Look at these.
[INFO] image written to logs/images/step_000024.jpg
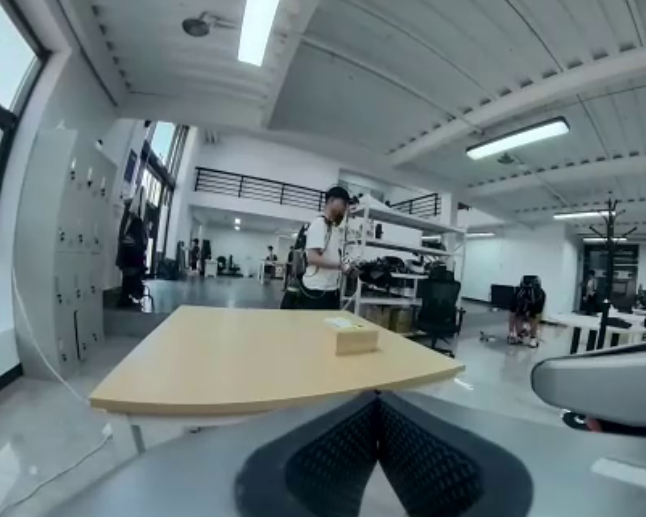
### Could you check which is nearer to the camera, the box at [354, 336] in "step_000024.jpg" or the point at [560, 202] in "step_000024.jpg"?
box at [354, 336] in "step_000024.jpg"

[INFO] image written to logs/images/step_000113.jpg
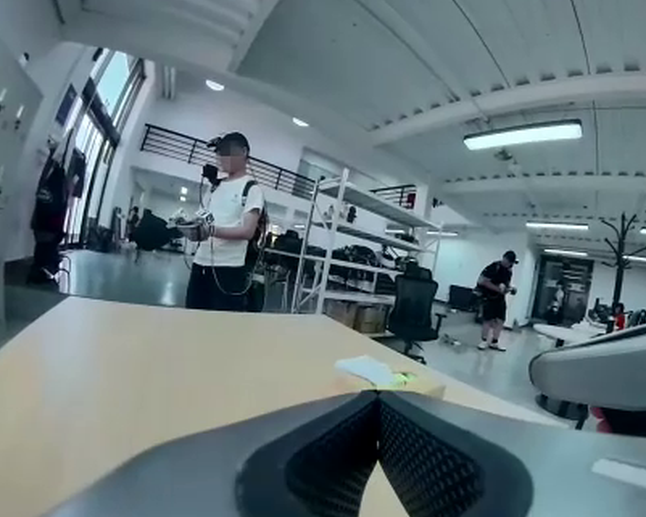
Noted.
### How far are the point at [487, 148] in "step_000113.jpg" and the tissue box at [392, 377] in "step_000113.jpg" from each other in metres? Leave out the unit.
3.37

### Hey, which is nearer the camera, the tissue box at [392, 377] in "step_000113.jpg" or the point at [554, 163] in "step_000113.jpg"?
tissue box at [392, 377] in "step_000113.jpg"

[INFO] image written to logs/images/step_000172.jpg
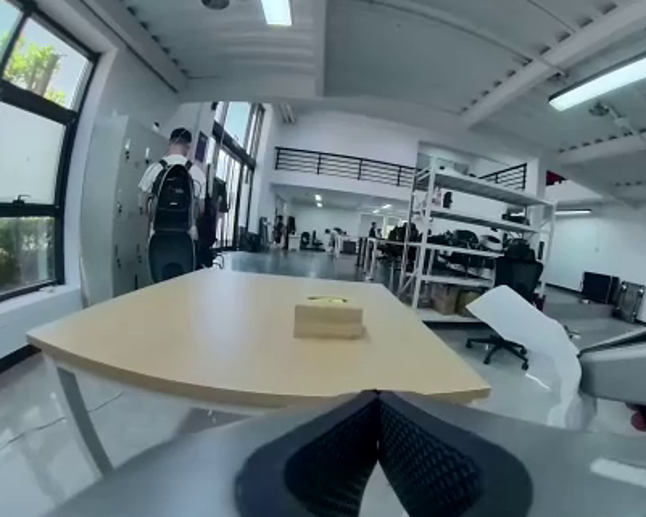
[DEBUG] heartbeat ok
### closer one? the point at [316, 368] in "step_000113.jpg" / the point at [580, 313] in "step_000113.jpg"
point at [316, 368] in "step_000113.jpg"

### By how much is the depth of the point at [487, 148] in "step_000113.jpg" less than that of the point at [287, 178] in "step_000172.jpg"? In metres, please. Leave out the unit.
2.76

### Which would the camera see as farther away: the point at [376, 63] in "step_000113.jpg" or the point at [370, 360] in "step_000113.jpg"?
point at [376, 63] in "step_000113.jpg"

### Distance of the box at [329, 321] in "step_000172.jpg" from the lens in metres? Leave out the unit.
0.55

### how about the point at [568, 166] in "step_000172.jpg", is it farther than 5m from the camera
no

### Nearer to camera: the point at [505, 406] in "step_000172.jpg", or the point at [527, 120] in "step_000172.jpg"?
point at [505, 406] in "step_000172.jpg"

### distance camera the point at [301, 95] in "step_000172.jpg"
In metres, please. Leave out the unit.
2.65

